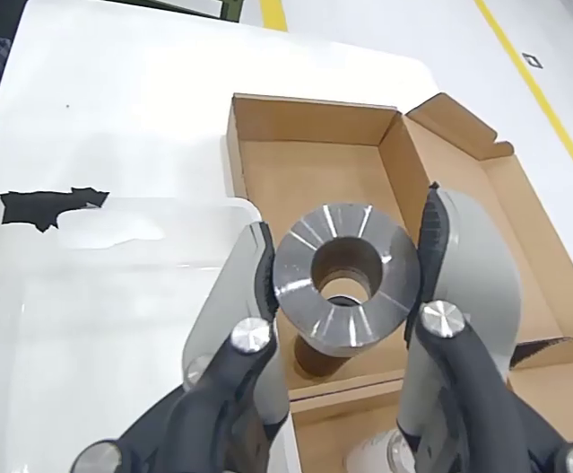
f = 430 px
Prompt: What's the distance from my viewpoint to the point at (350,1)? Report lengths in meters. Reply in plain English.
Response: The distance from the camera to the point at (350,1) is 1.923 meters.

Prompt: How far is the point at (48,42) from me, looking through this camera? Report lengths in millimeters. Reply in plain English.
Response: Measured from the camera, the point at (48,42) is 544 millimeters away.

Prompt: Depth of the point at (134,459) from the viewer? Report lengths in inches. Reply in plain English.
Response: The point at (134,459) is at a depth of 3.1 inches.

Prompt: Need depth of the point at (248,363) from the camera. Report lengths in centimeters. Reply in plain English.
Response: From the viewpoint of this photo, the point at (248,363) is 8.7 centimeters away.

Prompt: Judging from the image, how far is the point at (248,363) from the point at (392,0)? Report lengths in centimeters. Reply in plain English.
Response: The point at (392,0) lies at a distance from the point at (248,363) of about 233.6 centimeters.

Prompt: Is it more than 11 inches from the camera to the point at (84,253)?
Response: Yes

